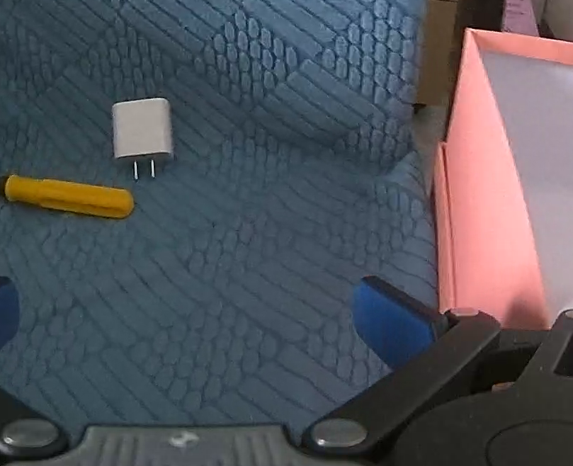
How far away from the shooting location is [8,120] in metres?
0.367

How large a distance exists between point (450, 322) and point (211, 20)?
29.4cm

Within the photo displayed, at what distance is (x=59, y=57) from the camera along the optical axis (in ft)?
1.159

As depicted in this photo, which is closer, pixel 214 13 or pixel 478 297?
pixel 478 297

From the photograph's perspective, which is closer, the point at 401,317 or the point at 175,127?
the point at 401,317

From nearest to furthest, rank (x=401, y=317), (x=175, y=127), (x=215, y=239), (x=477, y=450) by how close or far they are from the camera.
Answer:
1. (x=477, y=450)
2. (x=401, y=317)
3. (x=215, y=239)
4. (x=175, y=127)

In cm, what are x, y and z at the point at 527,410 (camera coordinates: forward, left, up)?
(6.4, -3.4, -2.5)

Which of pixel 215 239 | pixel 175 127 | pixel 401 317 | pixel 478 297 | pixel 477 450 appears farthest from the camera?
pixel 175 127

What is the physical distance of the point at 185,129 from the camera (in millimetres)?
385

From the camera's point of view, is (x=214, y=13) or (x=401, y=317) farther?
(x=214, y=13)

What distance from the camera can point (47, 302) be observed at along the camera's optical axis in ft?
0.932

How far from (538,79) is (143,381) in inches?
11.57

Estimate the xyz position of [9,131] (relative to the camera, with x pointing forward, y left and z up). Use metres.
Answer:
(0.367, 0.220, 0.078)

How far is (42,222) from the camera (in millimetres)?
327

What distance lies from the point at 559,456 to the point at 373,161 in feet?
1.076

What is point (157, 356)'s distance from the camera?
0.267 meters

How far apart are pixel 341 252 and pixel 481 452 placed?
0.262m

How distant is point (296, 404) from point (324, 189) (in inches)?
6.18

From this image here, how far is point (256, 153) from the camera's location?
381mm

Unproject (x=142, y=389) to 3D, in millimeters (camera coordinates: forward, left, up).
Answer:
(253, 71, -82)

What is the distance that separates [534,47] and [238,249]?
0.225 meters

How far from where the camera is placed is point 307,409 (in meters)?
0.248

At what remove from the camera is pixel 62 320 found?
0.278 metres
